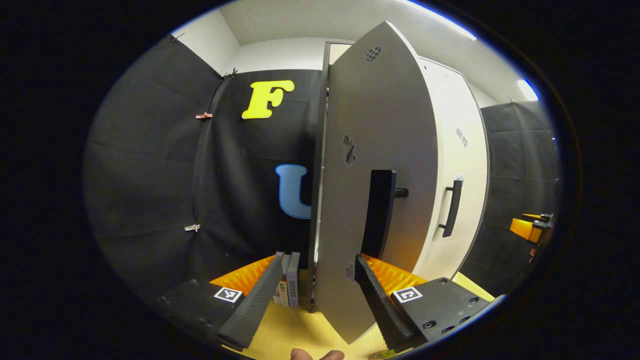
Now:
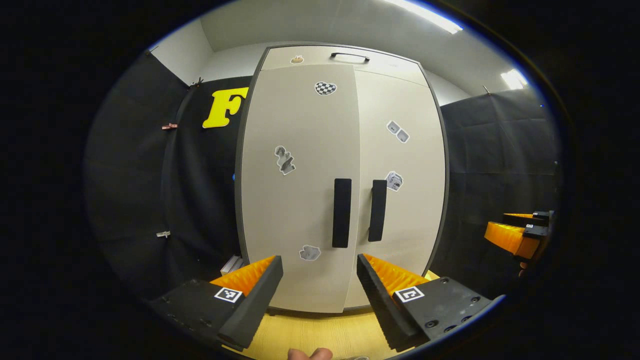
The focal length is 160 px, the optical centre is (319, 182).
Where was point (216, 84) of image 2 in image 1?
[252, 75]
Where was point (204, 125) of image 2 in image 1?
[243, 115]
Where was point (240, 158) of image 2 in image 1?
[320, 149]
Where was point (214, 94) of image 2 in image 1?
[253, 85]
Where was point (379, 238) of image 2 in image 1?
[449, 234]
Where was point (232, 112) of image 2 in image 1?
[274, 104]
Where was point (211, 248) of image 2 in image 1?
[245, 243]
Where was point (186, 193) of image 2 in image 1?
[222, 185]
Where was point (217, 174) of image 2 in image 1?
[259, 166]
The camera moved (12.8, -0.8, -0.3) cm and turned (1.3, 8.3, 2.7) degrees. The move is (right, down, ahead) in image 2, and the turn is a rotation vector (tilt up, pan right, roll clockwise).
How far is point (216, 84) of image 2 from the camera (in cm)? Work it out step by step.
Match in image 1: (252, 75)
Lens distortion: too large to triangulate
Estimated depth ≈ 77.3 cm
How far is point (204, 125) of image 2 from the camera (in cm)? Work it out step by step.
Match in image 1: (243, 115)
Lens distortion: too large to triangulate
Estimated depth ≈ 75.5 cm
